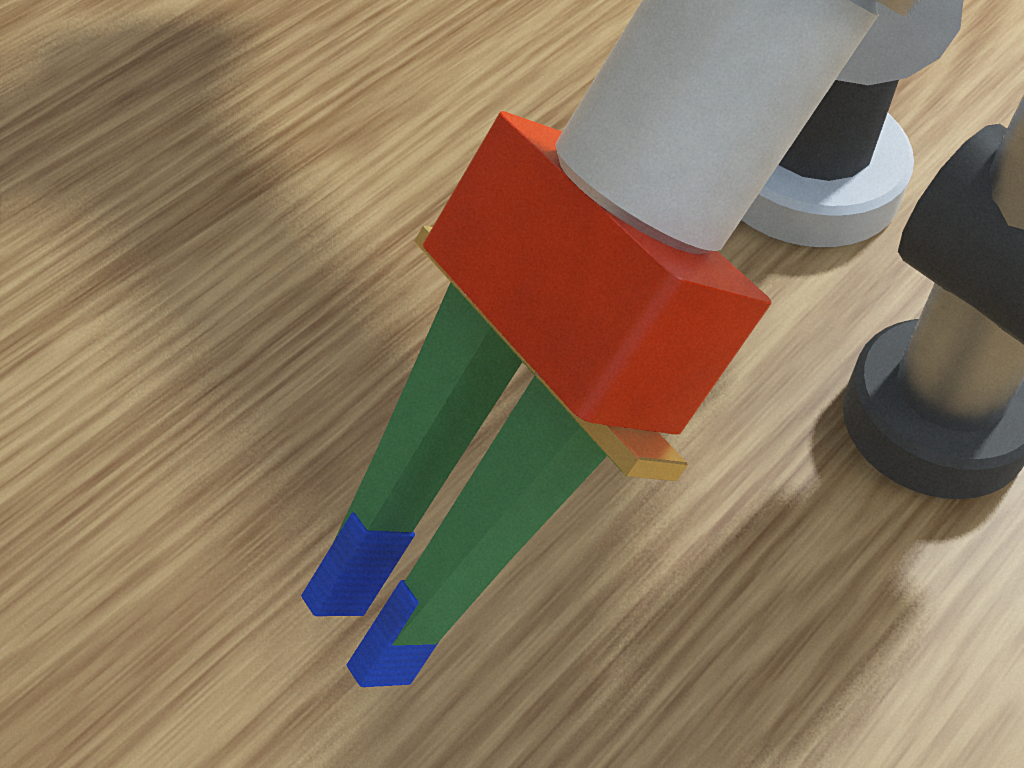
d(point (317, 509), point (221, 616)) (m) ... 0.076
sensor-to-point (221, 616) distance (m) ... 0.712
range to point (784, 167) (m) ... 0.886
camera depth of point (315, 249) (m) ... 0.867
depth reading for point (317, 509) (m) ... 0.754
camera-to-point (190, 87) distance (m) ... 0.947
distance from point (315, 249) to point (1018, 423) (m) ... 0.405
